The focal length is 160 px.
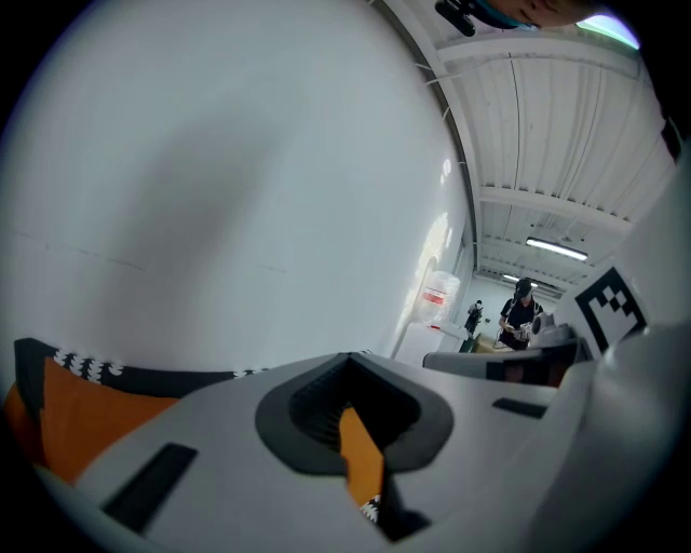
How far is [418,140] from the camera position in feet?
2.496

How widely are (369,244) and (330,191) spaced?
29.0 cm

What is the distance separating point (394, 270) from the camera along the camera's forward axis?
914mm

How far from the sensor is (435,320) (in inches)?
45.95

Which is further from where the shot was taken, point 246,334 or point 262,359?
point 262,359

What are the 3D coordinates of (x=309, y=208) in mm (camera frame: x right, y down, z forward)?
(-113, -208, 464)

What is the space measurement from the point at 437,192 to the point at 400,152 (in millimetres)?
619

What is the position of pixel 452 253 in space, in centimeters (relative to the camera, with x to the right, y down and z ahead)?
(138.1, -31.9, 189.5)

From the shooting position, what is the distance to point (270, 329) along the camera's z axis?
1.579 feet

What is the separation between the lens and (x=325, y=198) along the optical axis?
0.490 meters

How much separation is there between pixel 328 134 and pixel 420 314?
1296 millimetres

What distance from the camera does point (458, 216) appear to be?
5.638ft

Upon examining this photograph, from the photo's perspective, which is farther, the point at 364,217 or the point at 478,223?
the point at 478,223

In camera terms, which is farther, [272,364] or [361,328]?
[361,328]

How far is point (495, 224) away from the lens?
244.0 centimetres

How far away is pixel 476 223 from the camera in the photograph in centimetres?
245.2

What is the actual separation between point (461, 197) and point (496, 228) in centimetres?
179.5
